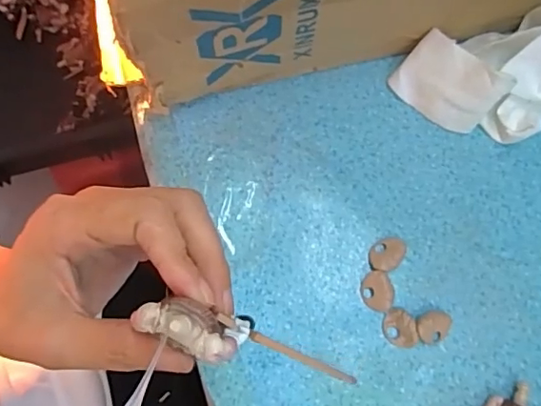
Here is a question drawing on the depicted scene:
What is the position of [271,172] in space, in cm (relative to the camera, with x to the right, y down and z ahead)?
(0.1, -2.0, 35.4)

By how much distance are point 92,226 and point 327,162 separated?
0.199 meters

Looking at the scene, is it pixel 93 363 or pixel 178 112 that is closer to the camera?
pixel 93 363

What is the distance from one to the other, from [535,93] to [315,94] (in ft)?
0.465

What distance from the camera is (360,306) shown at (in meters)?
0.335

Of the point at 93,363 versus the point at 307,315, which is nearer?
the point at 93,363

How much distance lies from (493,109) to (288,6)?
157mm

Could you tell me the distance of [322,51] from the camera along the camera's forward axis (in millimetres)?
349

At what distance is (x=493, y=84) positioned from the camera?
0.332 m

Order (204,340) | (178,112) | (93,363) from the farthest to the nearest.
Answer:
(178,112) → (93,363) → (204,340)

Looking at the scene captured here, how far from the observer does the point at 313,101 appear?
37.2 cm

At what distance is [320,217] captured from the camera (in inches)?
13.64

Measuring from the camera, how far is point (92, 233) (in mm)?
190

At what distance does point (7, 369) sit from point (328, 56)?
1.066 feet

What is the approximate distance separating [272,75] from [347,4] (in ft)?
0.260

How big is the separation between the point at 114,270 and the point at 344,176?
0.171 metres

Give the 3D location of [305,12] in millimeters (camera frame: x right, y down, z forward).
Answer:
(19, -106, 297)

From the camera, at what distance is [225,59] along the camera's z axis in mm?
323

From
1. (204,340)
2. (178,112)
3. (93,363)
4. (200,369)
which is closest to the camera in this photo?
(204,340)

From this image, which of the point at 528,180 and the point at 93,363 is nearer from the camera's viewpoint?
the point at 93,363

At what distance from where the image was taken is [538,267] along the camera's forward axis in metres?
0.340

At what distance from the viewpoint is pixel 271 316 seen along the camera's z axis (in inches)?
13.12

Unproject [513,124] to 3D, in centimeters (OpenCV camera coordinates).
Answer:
(15.9, -5.1, 34.8)
